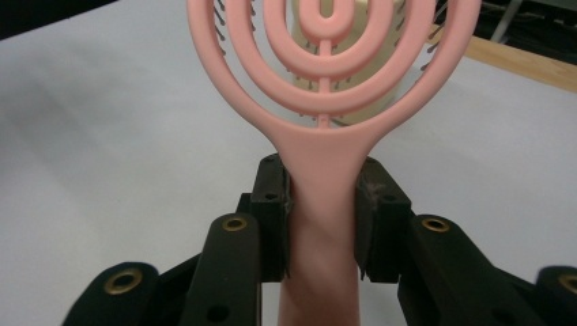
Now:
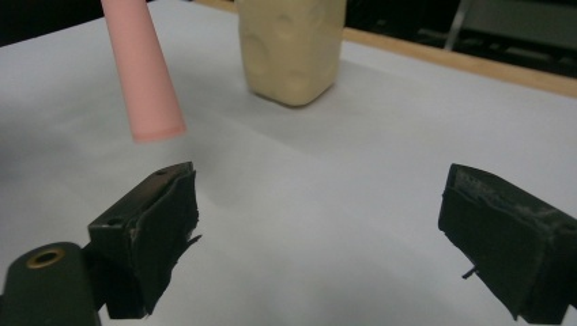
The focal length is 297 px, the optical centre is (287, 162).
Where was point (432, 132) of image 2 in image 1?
[511, 170]
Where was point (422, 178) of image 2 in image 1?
[501, 234]
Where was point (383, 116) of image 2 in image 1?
[452, 143]
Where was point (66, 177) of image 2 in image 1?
[105, 200]
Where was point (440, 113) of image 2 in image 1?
[521, 143]
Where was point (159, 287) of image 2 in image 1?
on the gripper
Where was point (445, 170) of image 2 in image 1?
[530, 225]
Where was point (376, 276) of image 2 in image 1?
out of view
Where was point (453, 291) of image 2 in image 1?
out of view
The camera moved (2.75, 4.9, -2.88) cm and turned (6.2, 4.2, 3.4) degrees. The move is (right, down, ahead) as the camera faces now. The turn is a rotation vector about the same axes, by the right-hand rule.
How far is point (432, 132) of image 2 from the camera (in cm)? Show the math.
Match in image 1: (511, 170)
Lens distortion: small
Without the rotation = (511, 170) rotated by (-6.2, -4.2, -3.4) degrees = (481, 189)
Parallax in y = 189 − 132 = 57 px
Pixels from centre = 189 − 162 = 27 px
Depth = (focal length × move down − pixels from centre × move ahead) ÷ parallax = (297 × 4.9 − 27 × (-2.88)) ÷ 57 = (1455.3 − (-77.76)) ÷ 57 = 1533.06 ÷ 57 = 26.9 cm
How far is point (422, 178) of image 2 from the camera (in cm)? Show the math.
Match in image 1: (501, 234)
Lens distortion: small
Without the rotation = (501, 234) rotated by (-6.2, -4.2, -3.4) degrees = (480, 252)
Parallax in y = 252 − 178 = 74 px
Pixels from centre = 252 − 162 = 90 px
Depth = (focal length × move down − pixels from centre × move ahead) ÷ parallax = (297 × 4.9 − 90 × (-2.88)) ÷ 74 = (1455.3 − (-259.2)) ÷ 74 = 1714.5 ÷ 74 = 23.2 cm
